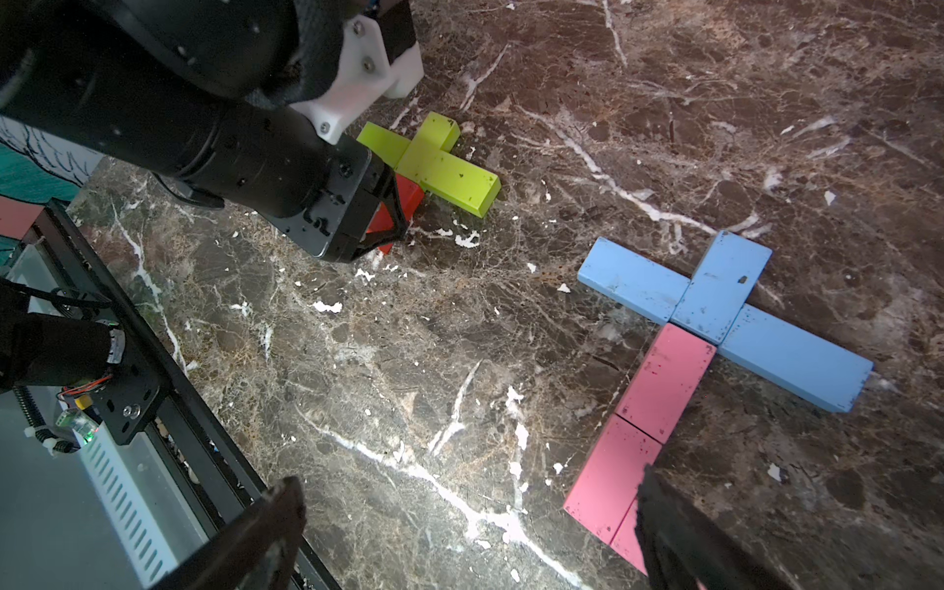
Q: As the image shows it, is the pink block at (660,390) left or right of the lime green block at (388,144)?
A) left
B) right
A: B)
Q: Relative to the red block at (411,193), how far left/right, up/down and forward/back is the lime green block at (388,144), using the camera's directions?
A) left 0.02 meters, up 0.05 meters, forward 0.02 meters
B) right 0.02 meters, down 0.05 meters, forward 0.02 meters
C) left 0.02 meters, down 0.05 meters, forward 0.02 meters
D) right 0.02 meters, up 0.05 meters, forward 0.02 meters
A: A)
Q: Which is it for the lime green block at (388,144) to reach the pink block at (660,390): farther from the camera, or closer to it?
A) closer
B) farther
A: A)
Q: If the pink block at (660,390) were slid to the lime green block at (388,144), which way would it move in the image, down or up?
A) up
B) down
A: A)
